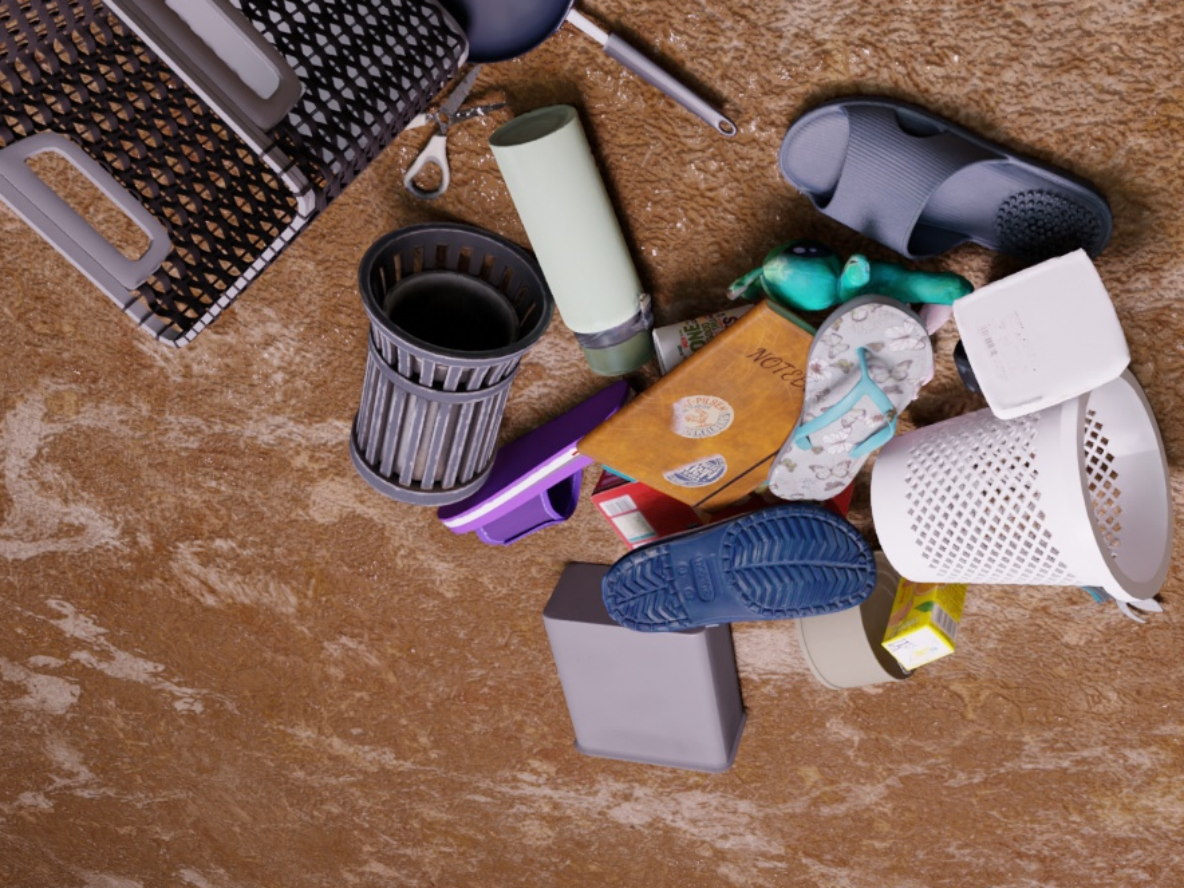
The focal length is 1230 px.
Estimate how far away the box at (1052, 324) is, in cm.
94.2
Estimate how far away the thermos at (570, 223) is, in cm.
104.5
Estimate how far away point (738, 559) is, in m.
1.098
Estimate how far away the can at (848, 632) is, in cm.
121.0
